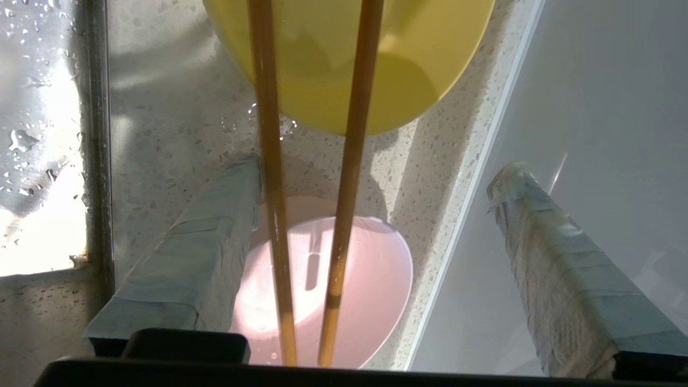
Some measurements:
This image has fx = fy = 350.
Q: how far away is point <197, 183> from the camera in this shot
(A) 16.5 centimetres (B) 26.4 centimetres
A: (A) 16.5 centimetres
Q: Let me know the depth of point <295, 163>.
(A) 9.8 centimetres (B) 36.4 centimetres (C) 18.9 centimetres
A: (C) 18.9 centimetres
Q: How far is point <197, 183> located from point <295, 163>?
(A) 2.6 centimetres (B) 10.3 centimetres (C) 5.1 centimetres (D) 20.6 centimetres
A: (C) 5.1 centimetres
